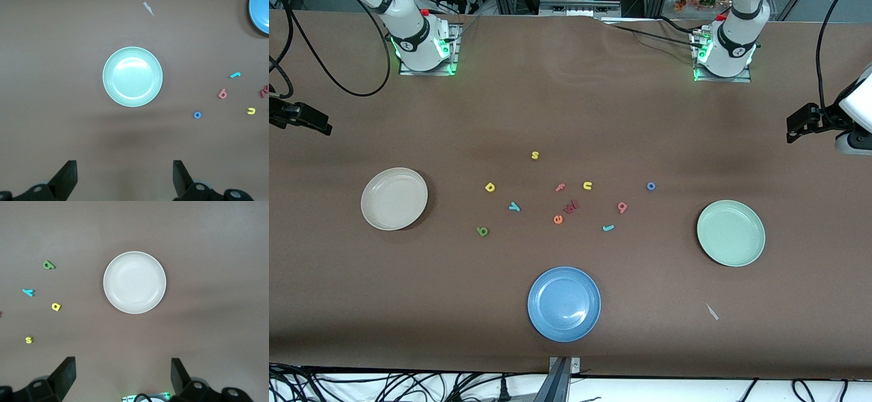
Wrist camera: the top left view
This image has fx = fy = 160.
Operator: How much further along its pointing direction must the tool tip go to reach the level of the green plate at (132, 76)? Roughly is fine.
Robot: 40 centimeters
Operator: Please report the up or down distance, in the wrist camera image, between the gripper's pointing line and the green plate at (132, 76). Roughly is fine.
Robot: 11 centimeters up
